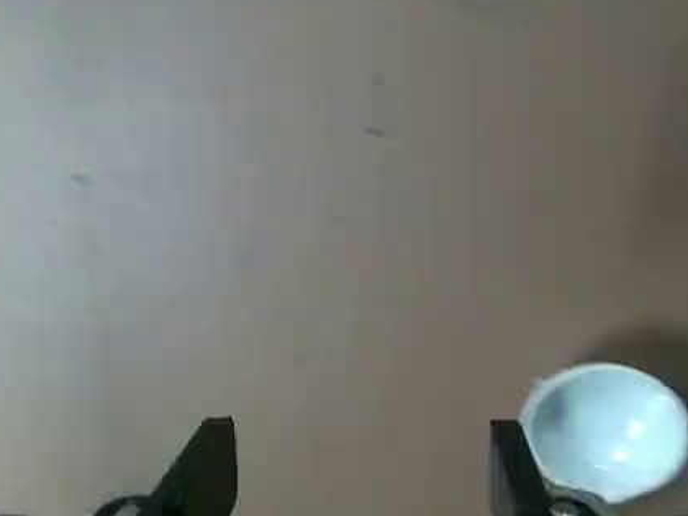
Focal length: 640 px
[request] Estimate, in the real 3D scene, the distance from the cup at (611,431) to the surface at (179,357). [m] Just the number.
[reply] 0.206
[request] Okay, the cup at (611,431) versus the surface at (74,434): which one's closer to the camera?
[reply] cup at (611,431)
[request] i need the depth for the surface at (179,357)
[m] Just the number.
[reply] 0.326
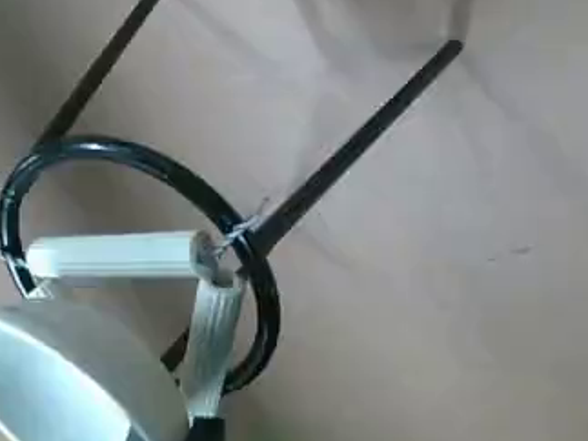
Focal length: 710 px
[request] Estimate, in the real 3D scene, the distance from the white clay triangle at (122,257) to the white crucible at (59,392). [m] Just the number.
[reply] 0.039
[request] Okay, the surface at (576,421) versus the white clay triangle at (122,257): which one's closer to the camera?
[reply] white clay triangle at (122,257)
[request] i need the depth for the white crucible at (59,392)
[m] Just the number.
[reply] 0.172
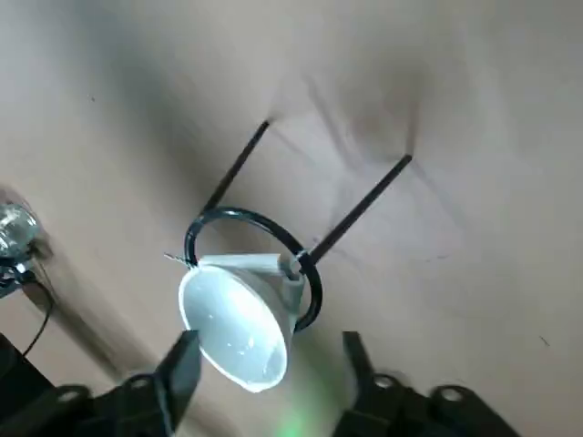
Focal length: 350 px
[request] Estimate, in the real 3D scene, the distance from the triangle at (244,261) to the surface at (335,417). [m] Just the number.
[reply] 0.394
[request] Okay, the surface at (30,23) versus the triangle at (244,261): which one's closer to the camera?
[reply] triangle at (244,261)
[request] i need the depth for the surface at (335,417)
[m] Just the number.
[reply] 0.465
